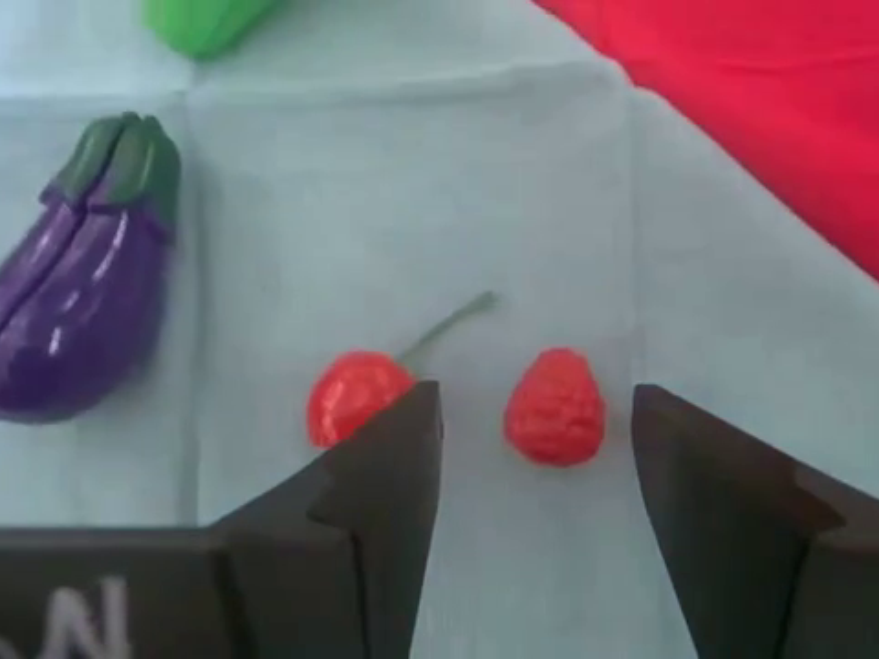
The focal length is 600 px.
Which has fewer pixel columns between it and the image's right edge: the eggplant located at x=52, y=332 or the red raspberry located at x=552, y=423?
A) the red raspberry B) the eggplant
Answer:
A) the red raspberry
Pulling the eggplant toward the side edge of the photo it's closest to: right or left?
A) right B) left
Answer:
B) left
